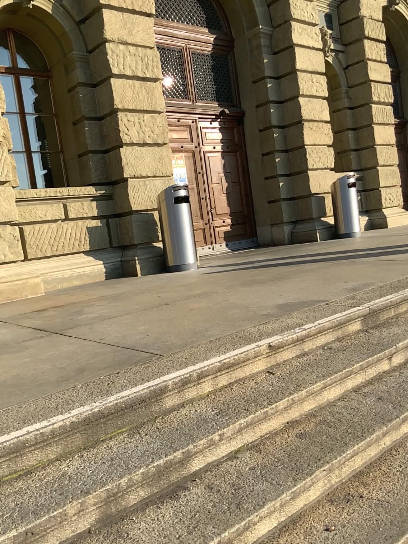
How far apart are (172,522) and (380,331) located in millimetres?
1889

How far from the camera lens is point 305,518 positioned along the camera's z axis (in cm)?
174

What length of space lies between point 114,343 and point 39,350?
1.35 feet

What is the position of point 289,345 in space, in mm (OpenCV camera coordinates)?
(471, 409, 2751)

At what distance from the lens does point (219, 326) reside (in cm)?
301

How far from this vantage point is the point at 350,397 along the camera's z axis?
240 cm

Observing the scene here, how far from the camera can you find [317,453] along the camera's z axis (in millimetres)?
1948

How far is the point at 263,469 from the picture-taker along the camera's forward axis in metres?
1.86

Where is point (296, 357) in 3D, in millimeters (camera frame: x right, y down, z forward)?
(493, 457, 2662)

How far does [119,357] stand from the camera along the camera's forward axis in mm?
2559

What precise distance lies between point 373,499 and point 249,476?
457 mm

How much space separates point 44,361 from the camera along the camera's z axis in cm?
255

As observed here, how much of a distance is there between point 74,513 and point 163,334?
4.76 feet

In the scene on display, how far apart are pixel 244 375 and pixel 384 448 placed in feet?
2.26

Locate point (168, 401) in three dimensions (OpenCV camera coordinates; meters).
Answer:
(-0.16, 0.57, 2.19)

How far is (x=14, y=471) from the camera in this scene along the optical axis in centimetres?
171

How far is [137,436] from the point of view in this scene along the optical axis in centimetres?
193

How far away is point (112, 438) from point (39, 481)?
33 centimetres
